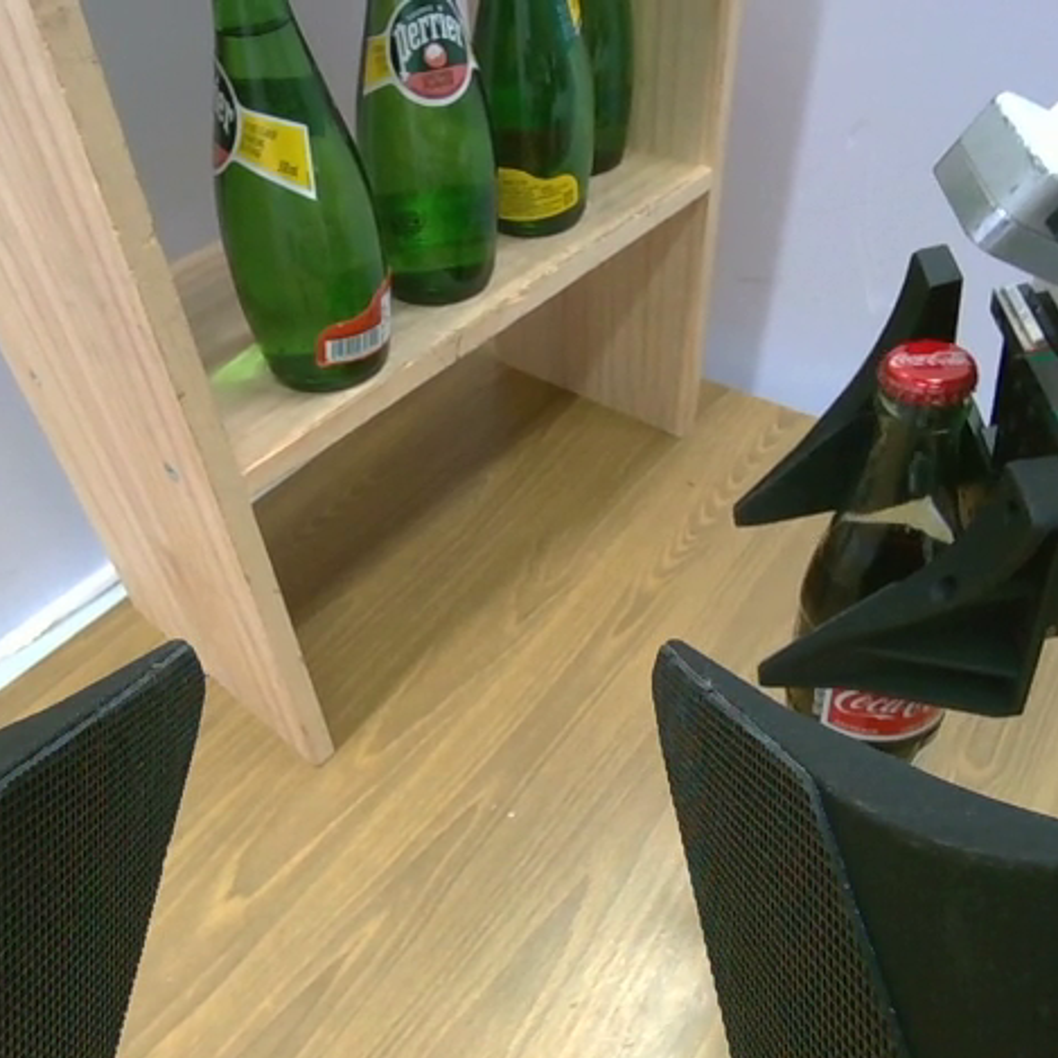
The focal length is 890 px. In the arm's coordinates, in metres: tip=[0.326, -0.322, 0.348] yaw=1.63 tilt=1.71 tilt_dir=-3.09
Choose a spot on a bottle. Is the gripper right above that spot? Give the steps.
Bottle: at (296, 201)
Where the gripper would land: below the image
Error right in the image: about -0.059 m
Error up in the image: about 0.251 m
Image right, in the arm's axes = (cos(yaw), sin(yaw)) = (cos(1.63), sin(1.63)) = (-0.059, 0.998)
Image up, in the arm's axes = (-sin(yaw), cos(yaw)) = (-0.998, -0.059)
Move = error right * image right + error up * image up = -0.059 * (-0.059, 0.998) + 0.251 * (-0.998, -0.059) = (-0.247, -0.074) m
Goal = tip + move = (0.326, -0.322) + (-0.247, -0.074) = (0.079, -0.396) m
Length of the move = sqrt((-0.247)^2 + (-0.074)^2) = 0.258 m
Lined up (within 0.02 m)? 0.258 >= 0.02, so no
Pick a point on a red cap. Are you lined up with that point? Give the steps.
Red cap: at (921, 373)
Where the gripper would land: below the image
Error right in the image: about 0.146 m
Error up in the image: about 0.141 m
Image right, in the arm's axes = (cos(yaw), sin(yaw)) = (cos(1.63), sin(1.63)) = (-0.059, 0.998)
Image up, in the arm's axes = (-sin(yaw), cos(yaw)) = (-0.998, -0.059)
Move = error right * image right + error up * image up = 0.146 * (-0.059, 0.998) + 0.141 * (-0.998, -0.059) = (-0.149, 0.137) m
Goal = tip + move = (0.326, -0.322) + (-0.149, 0.137) = (0.177, -0.185) m
Length of the move = sqrt((-0.149)^2 + 0.137^2) = 0.202 m
Lined up (within 0.02 m)? 0.202 >= 0.02, so no
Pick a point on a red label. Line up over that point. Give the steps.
Red label: at (867, 716)
Where the gripper would land: below the image
Error right in the image: about 0.147 m
Error up in the image: about 0.112 m
Image right, in the arm's axes = (cos(yaw), sin(yaw)) = (cos(1.63), sin(1.63)) = (-0.059, 0.998)
Image up, in the arm's axes = (-sin(yaw), cos(yaw)) = (-0.998, -0.059)
Move = error right * image right + error up * image up = 0.147 * (-0.059, 0.998) + 0.112 * (-0.998, -0.059) = (-0.120, 0.140) m
Goal = tip + move = (0.326, -0.322) + (-0.120, 0.140) = (0.206, -0.182) m
Length of the move = sqrt((-0.120)^2 + 0.140^2) = 0.184 m
Already lined up (within 0.02 m)? 0.184 >= 0.02, so no
